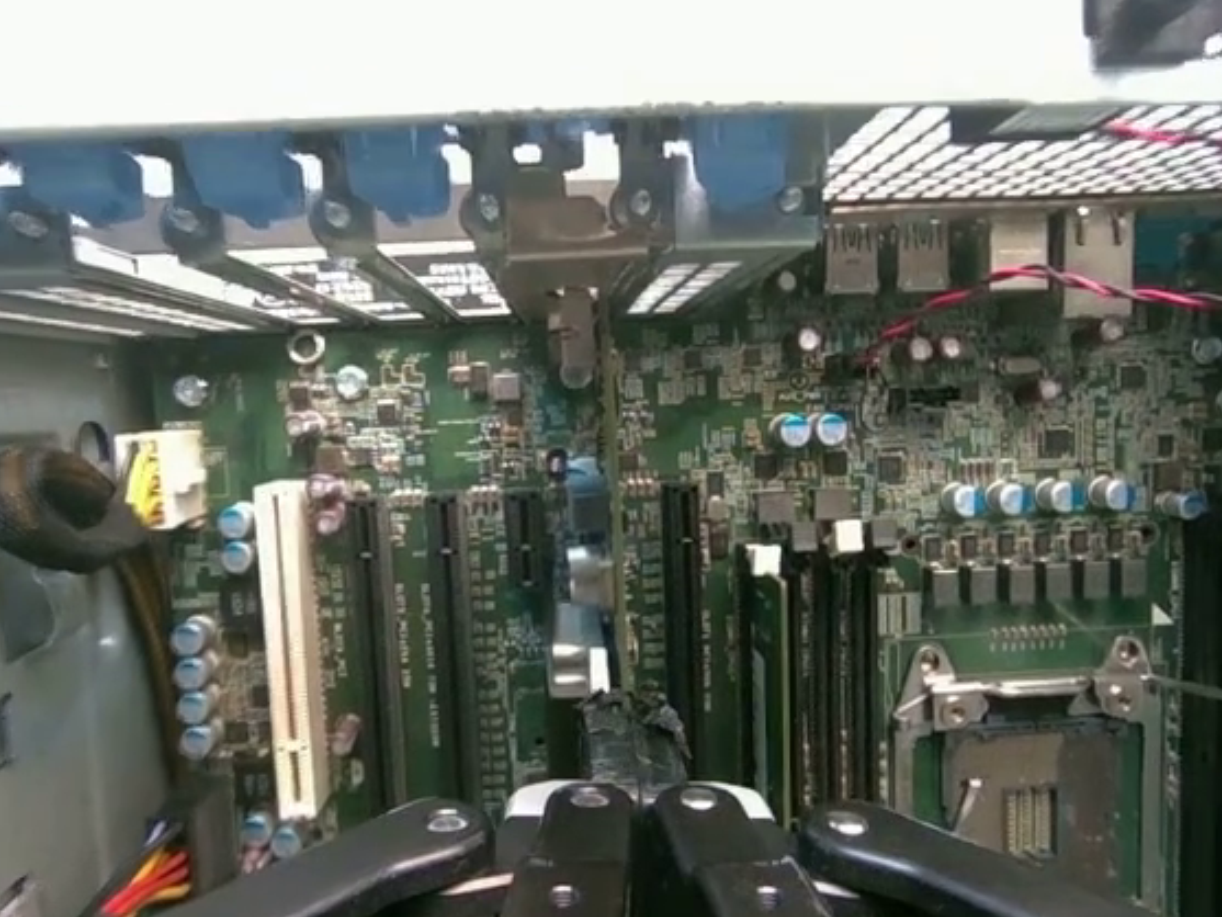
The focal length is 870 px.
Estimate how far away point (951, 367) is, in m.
0.228
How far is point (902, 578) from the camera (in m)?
0.233
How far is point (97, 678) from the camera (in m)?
0.206
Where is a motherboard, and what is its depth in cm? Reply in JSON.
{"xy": [874, 549], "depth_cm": 21.7}
